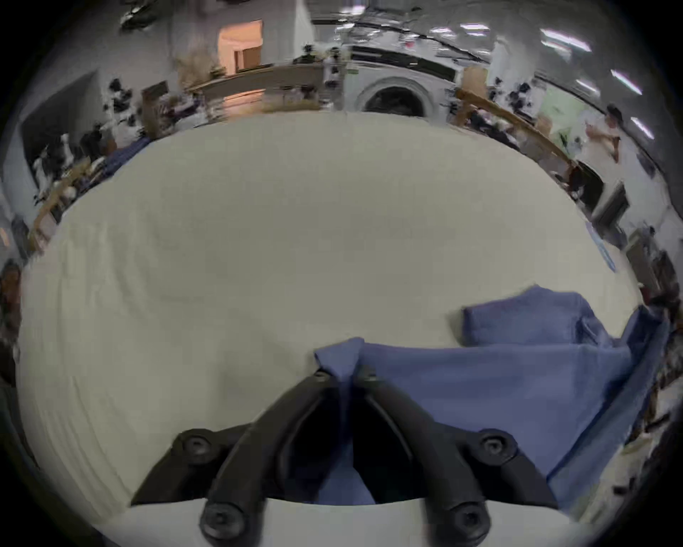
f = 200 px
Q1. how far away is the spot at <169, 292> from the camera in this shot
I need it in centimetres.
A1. 12.8 cm.

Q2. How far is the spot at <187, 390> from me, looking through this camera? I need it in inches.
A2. 3.6 in.

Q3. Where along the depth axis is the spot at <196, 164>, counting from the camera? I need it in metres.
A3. 0.262 m.

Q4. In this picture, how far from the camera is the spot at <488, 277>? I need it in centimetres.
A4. 15.7 cm.

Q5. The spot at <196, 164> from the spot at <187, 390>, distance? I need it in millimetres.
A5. 353 mm.

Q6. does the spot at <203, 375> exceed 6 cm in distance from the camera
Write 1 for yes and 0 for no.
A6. 1

